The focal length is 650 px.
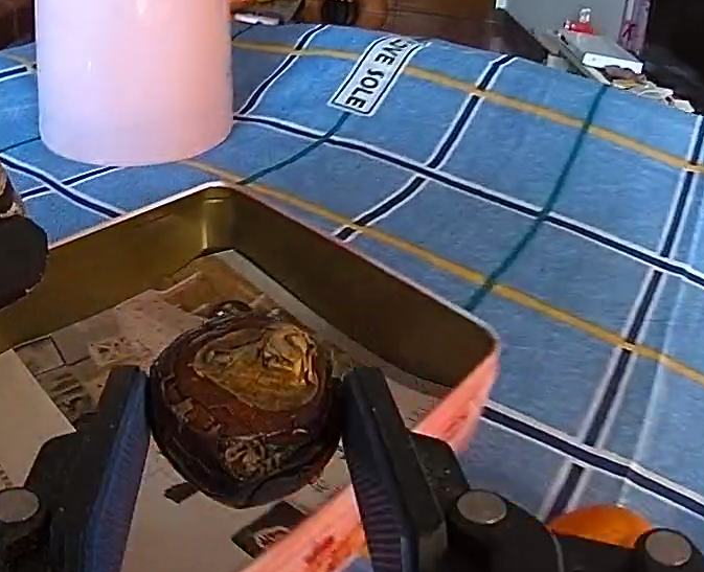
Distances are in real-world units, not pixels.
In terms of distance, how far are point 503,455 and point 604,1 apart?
9.735ft

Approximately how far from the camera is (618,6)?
247.6 cm

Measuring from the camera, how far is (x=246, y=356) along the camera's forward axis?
0.116 metres

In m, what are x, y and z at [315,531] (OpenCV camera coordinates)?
(-0.007, 0.061, 0.153)

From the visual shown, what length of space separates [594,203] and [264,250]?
0.209 meters

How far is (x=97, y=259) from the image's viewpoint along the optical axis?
0.247 metres

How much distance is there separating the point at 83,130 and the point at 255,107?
0.454 feet

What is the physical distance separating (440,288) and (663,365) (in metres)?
0.117

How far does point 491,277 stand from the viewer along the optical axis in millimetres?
323

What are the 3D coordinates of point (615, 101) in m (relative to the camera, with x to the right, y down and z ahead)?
(0.184, -0.119, 0.402)

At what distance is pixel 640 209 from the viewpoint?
363mm

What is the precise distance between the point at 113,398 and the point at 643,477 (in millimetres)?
204

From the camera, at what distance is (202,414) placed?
0.109 meters

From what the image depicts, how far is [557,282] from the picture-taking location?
32.7 centimetres

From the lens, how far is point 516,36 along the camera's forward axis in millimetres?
3779

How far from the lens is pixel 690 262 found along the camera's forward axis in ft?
1.114

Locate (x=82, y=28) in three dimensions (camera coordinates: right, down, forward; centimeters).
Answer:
(-15.8, -15.3, 33.7)

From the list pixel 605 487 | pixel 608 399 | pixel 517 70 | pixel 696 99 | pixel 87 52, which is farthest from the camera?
pixel 696 99

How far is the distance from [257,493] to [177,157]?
0.323 meters

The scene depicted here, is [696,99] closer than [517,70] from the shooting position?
No

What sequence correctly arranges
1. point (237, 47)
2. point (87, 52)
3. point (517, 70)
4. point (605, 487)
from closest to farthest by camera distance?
1. point (605, 487)
2. point (87, 52)
3. point (517, 70)
4. point (237, 47)

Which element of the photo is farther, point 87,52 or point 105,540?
point 87,52

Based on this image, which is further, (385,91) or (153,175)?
(385,91)
